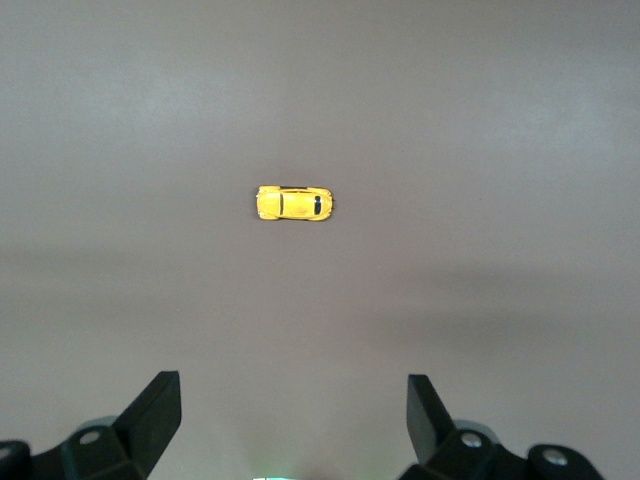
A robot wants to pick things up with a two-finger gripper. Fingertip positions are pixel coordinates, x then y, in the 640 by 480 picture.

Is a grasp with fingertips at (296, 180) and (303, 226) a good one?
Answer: Yes

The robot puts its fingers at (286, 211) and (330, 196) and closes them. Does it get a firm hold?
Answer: No

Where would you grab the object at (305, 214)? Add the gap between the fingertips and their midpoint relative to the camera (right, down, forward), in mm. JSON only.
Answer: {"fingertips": [[295, 181], [295, 223]], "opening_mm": 59, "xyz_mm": [-39, -55, 551]}

